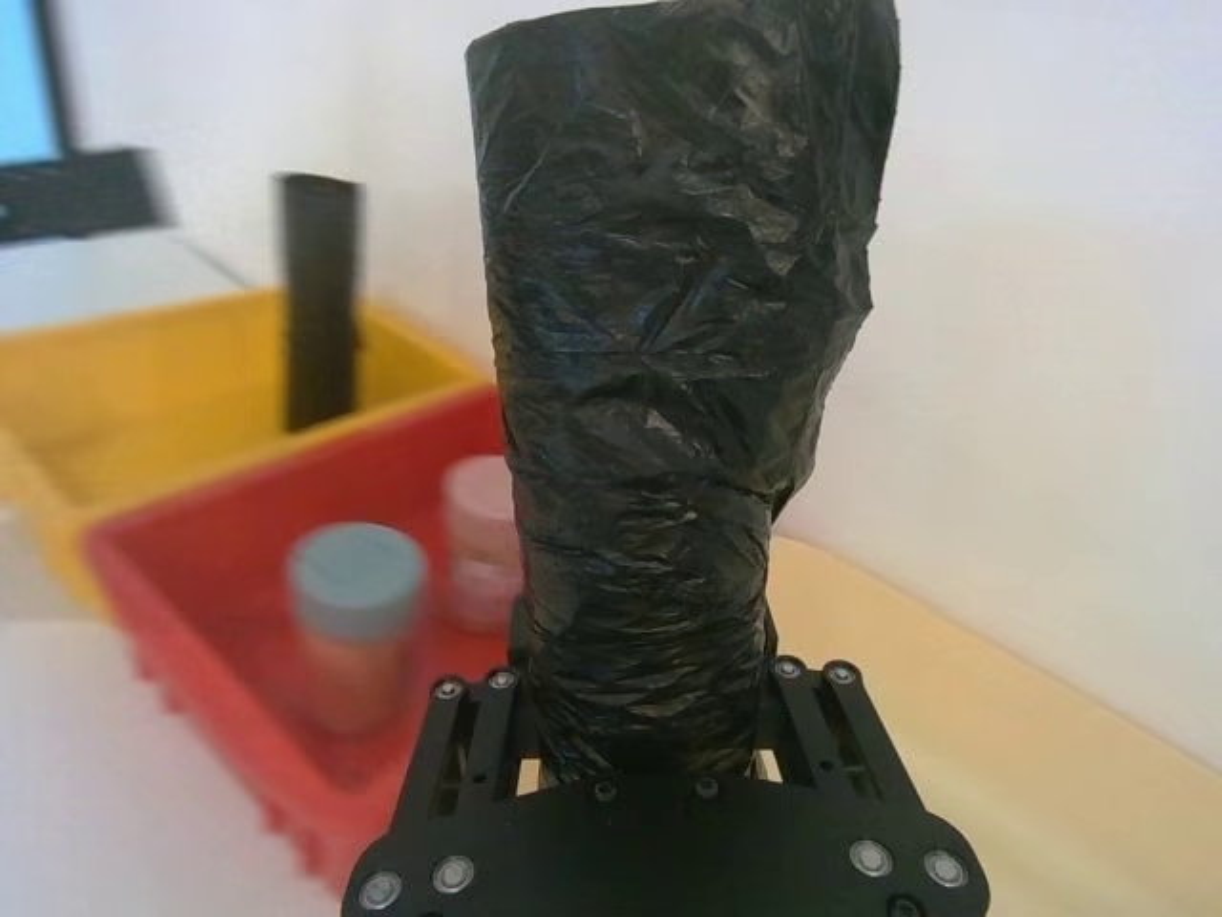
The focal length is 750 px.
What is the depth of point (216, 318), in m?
0.477
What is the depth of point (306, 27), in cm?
50.8
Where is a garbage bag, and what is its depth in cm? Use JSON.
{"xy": [680, 157], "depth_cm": 8.9}
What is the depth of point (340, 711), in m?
0.309
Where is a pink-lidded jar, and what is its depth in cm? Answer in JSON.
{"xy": [478, 488], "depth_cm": 34.6}
